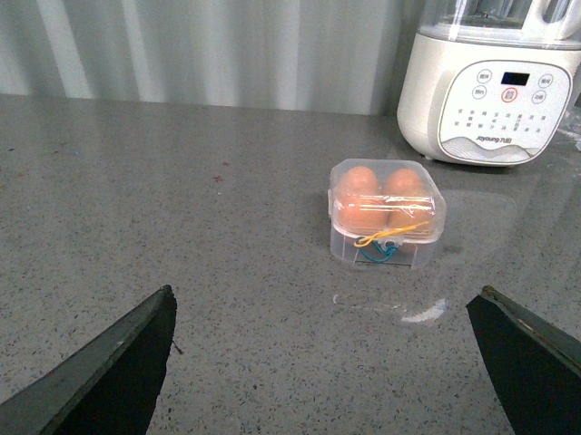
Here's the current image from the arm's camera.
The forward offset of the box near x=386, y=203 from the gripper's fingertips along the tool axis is 0.201 m.
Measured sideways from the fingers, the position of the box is 0.074 m right.
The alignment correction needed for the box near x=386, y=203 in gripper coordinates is 0.074 m right and 0.072 m down.
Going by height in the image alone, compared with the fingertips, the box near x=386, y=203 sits higher.
